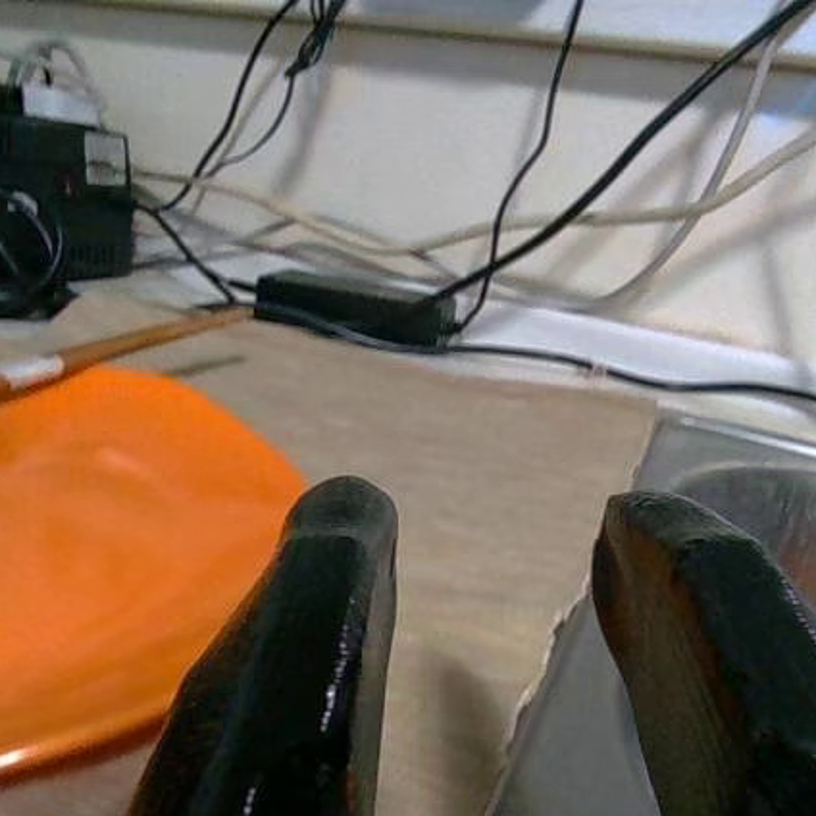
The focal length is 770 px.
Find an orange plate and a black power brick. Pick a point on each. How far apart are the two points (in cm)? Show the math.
Orange plate: at (60, 543), depth ~ 20.7 cm
Black power brick: at (389, 312), depth ~ 52.0 cm
Difference across the image ~ 13.8 cm
Depth difference = 52.0 - 20.7 = 31.3 cm
Distance = sqrt(difference across the image**2 + depth difference**2) = sqrt(13.8**2 + 31.3**2) = 34.2 cm
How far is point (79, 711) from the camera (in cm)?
14.0
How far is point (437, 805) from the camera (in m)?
0.15
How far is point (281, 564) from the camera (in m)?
0.08
